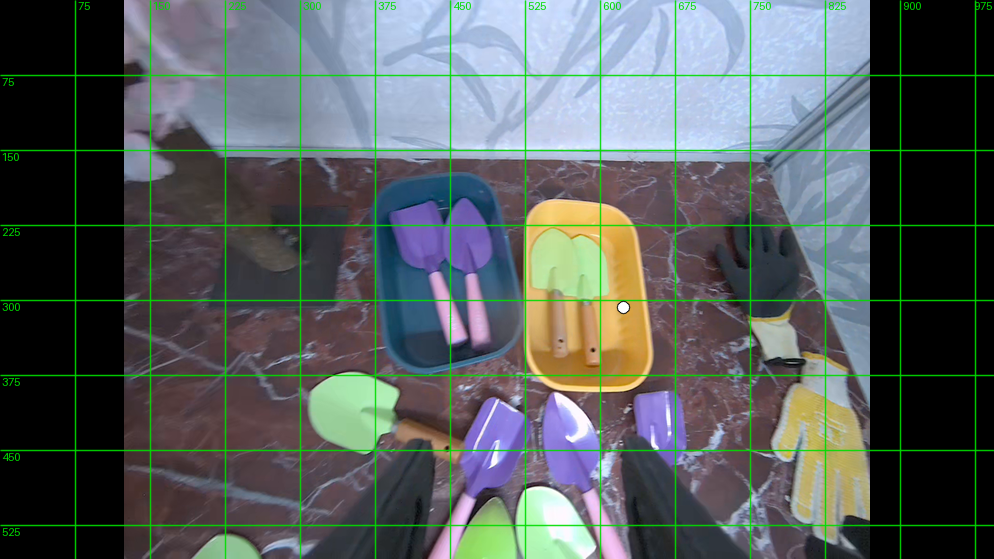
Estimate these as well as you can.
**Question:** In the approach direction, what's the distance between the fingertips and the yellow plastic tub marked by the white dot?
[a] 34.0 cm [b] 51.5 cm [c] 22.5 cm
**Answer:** [a]

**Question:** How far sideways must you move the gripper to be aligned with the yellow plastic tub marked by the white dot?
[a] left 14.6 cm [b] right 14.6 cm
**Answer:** [b]

